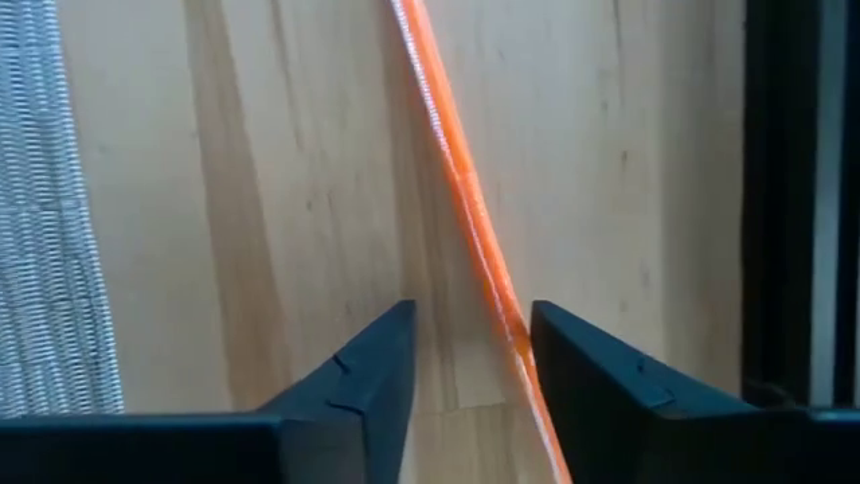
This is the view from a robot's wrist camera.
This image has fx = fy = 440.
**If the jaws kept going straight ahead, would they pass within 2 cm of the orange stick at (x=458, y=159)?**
no

